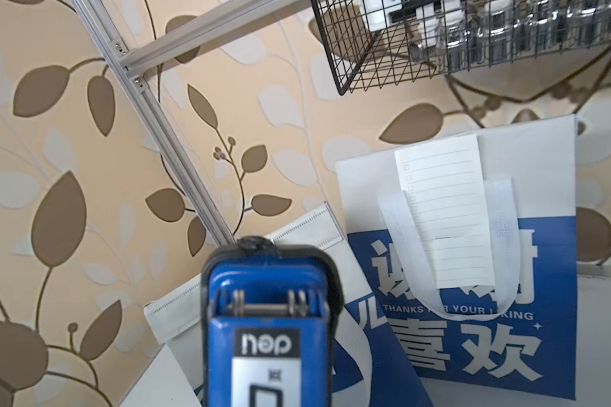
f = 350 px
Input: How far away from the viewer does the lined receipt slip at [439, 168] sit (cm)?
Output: Roughly 32.7 centimeters
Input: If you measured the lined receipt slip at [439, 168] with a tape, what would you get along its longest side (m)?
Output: Roughly 0.137 meters
